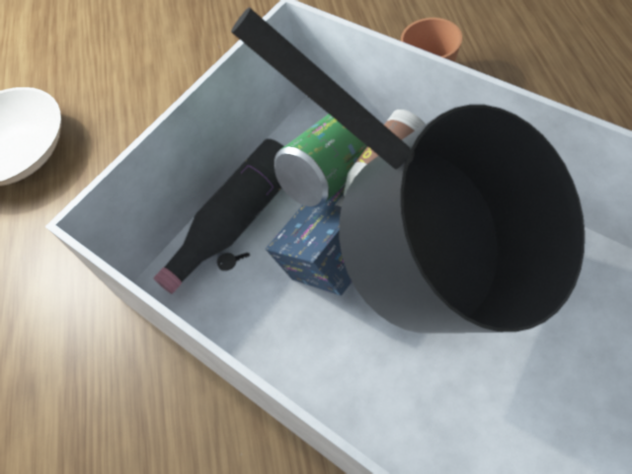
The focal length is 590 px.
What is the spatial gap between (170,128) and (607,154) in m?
0.471

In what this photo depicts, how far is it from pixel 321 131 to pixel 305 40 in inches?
7.97

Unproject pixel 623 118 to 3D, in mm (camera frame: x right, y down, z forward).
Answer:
(409, -158, 780)

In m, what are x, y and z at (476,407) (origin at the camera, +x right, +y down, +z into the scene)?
(0.168, 0.179, 0.615)

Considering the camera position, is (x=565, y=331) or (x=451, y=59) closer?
(x=565, y=331)

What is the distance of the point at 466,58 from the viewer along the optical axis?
2.864 ft

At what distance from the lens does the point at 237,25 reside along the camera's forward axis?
1.342 ft

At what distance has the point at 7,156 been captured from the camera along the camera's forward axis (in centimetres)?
89.4

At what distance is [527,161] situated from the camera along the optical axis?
1.881 feet

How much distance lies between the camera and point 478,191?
64.3 cm

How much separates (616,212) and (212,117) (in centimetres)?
48.2

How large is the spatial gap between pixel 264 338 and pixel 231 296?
0.232 feet

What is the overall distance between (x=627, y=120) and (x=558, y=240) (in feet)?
1.045

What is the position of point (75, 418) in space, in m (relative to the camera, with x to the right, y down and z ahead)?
(-0.276, 0.208, 0.672)

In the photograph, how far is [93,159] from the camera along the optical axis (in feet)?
2.863

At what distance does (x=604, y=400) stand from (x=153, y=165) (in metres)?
0.550

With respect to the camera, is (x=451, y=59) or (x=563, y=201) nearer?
(x=563, y=201)

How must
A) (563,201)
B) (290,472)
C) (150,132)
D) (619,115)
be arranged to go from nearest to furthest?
(563,201) < (290,472) < (150,132) < (619,115)

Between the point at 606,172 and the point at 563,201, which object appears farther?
the point at 606,172

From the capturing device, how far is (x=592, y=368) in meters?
0.619

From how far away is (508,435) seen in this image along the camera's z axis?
59.7 centimetres

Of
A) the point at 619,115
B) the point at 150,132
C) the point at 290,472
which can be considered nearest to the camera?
the point at 290,472

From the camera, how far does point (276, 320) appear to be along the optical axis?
27.44 inches
